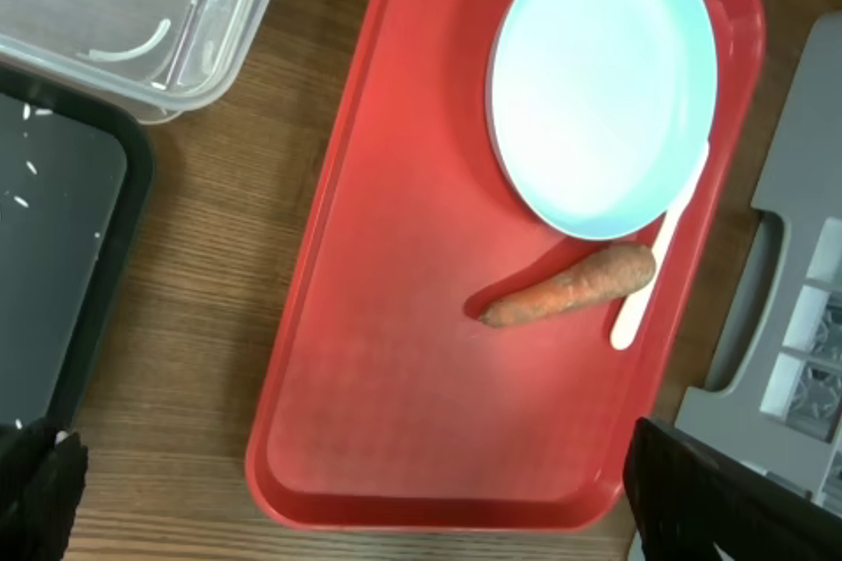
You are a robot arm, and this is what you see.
The gripper must shift which way to line up with the black tray at 23,342, left or right? Answer in JSON. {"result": "left"}
Quick one: fingertip distance to the red tray at 445,422? Use cm. Round it. Answer in JSON. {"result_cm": 28}
the depth at the orange carrot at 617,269? Use cm. Round it. Answer in JSON. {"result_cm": 36}
Is the white spoon less than 20 centimeters away from the gripper tips or not? Answer in JSON. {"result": false}
How far must I push the gripper forward so the fingertips line up with the black tray at 23,342? Use cm. Round it. Answer in JSON. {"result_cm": 14}
how far is the orange carrot off the gripper centerline, left or right? Use cm. Round it. Answer in JSON. Count left as positive. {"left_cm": -17}
